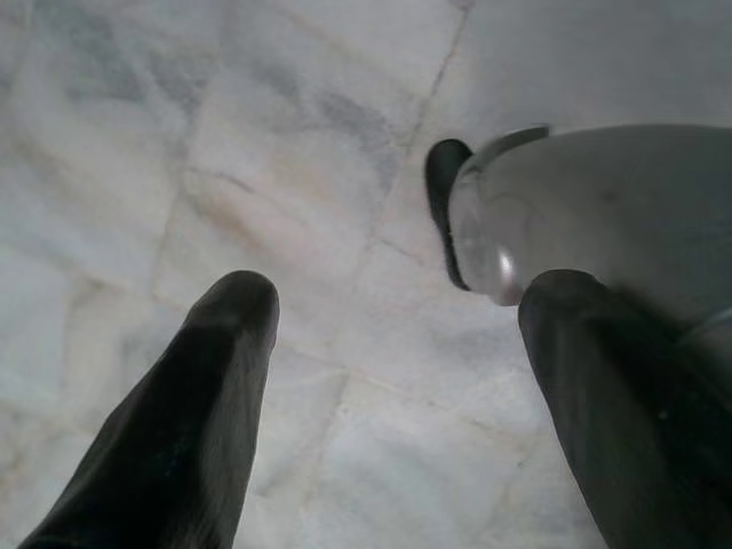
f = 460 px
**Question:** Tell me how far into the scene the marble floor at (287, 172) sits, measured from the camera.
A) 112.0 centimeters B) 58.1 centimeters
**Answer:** B

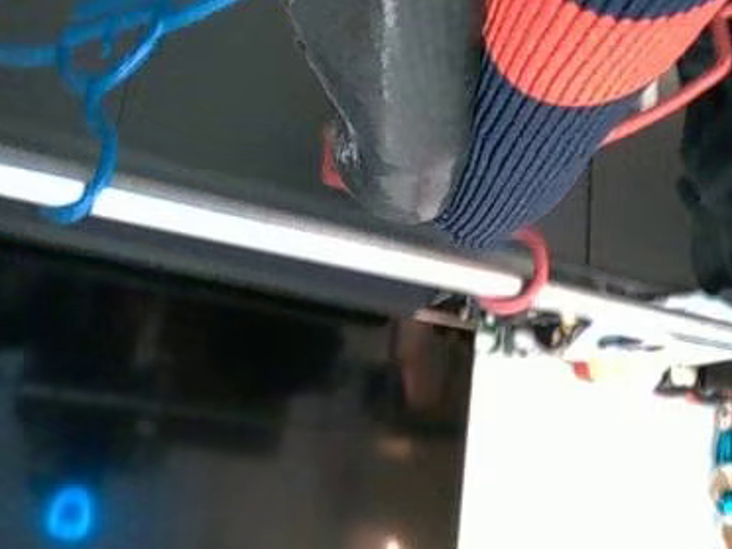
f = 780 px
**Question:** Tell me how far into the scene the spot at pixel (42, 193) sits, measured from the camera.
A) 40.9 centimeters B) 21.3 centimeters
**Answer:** A

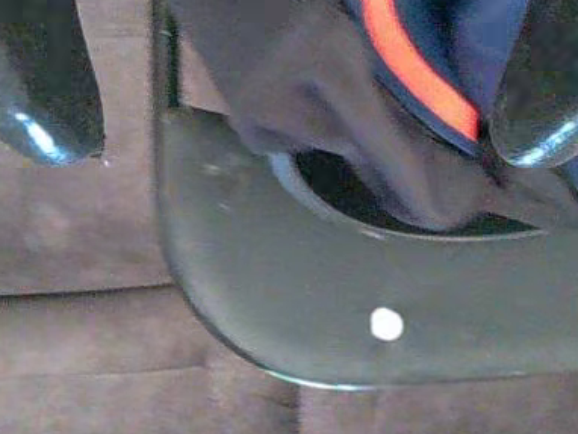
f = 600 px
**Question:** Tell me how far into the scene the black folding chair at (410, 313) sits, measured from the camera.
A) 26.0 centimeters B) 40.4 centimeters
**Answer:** B

